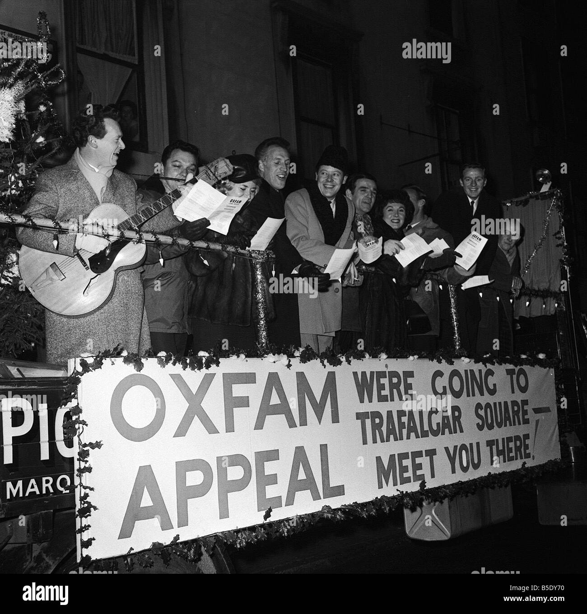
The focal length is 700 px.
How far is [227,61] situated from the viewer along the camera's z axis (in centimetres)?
916

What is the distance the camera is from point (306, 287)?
5.19 meters

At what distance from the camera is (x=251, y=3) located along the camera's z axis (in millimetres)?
9625

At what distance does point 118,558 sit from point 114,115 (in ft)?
8.57

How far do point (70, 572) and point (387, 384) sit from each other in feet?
7.85

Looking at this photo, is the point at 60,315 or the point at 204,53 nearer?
the point at 60,315

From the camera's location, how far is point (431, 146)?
1309 centimetres

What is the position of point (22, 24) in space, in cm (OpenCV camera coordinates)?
(-279, -291, 718)

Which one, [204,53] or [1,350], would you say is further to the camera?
[204,53]

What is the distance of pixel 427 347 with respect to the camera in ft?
21.2

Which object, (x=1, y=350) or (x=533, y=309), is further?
(x=533, y=309)

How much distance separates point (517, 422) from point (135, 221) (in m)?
3.76

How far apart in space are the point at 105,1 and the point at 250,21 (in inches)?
85.0

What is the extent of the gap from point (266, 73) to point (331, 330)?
5718 mm

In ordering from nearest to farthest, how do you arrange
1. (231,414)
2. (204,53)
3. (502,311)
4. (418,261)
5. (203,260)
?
1. (231,414)
2. (203,260)
3. (418,261)
4. (502,311)
5. (204,53)

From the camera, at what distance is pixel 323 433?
14.2 feet

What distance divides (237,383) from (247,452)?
38cm

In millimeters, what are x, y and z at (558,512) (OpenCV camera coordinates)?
(2392, 1849, 6289)

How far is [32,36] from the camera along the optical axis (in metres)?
7.19

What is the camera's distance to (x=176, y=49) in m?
8.62

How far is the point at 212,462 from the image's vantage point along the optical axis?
146 inches

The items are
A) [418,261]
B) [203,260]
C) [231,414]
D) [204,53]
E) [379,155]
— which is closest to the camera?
[231,414]

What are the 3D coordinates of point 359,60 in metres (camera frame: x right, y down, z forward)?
(1.11, -4.13, 11.68)
